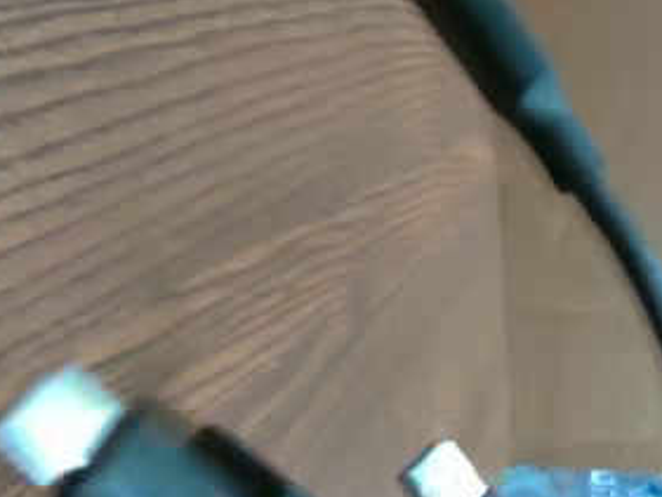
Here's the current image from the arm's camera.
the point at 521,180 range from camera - 89.8 cm
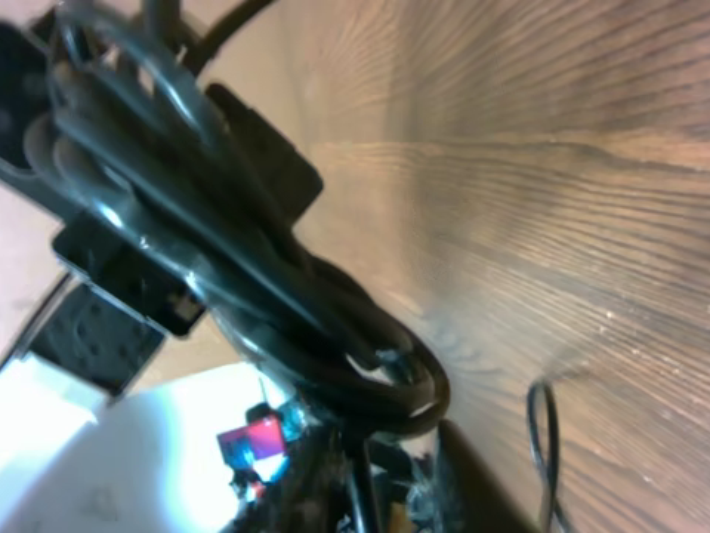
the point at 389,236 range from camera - 51.1 cm
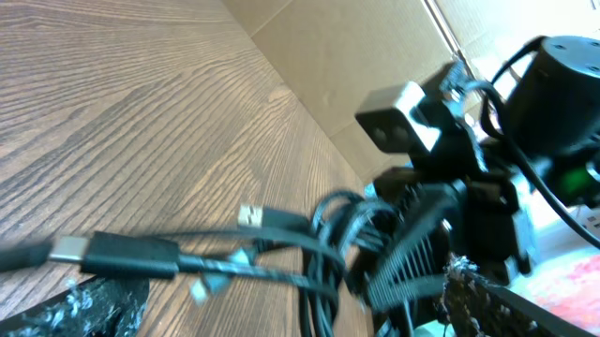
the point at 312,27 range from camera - 83.4 cm
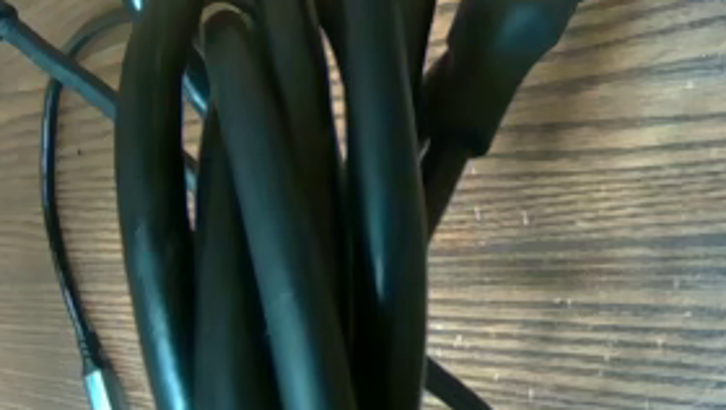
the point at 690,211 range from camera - 17.0 cm
